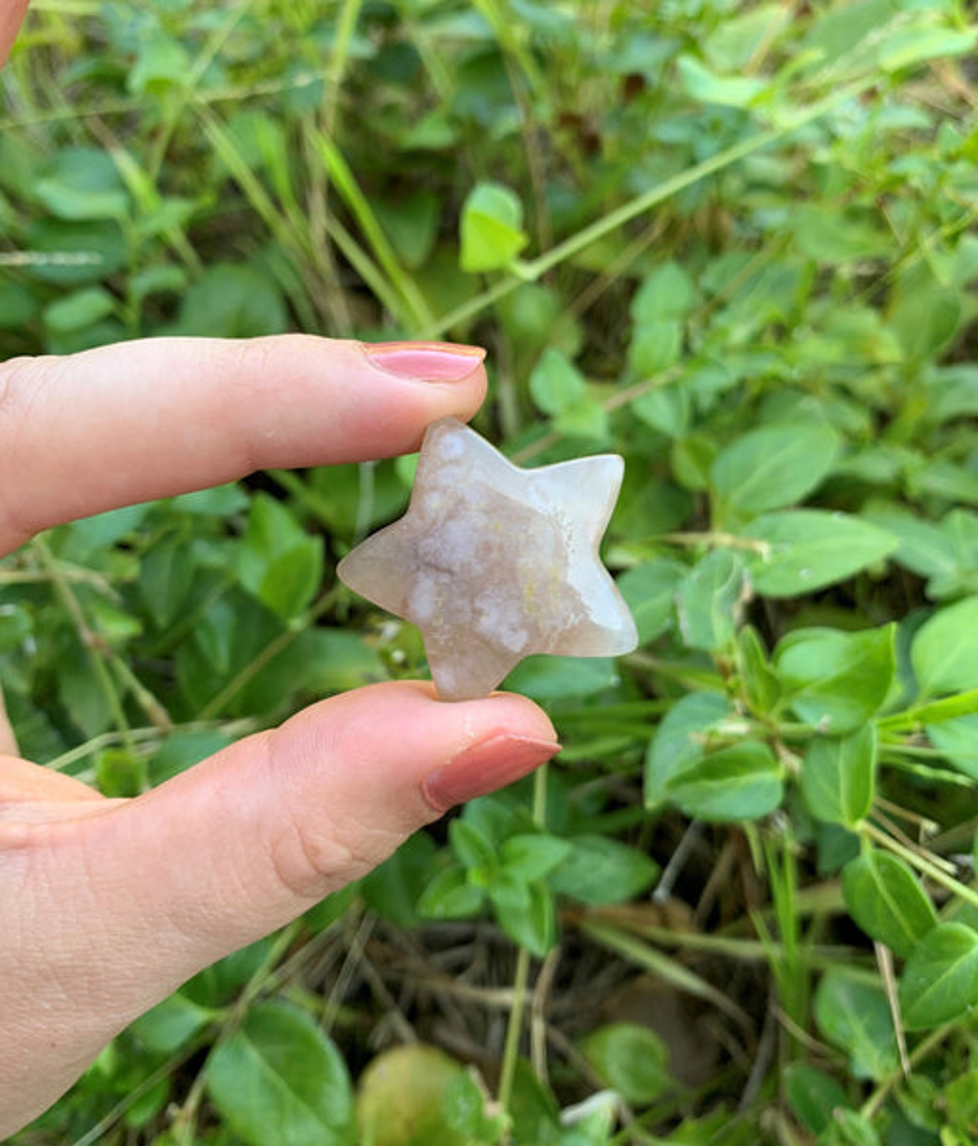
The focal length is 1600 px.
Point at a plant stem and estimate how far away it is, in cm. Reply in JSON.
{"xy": [640, 207], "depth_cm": 40.3}
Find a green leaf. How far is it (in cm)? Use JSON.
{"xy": [812, 551], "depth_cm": 37.3}
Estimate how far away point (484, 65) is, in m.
0.478
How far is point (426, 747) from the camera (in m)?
0.301
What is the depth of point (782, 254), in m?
0.447
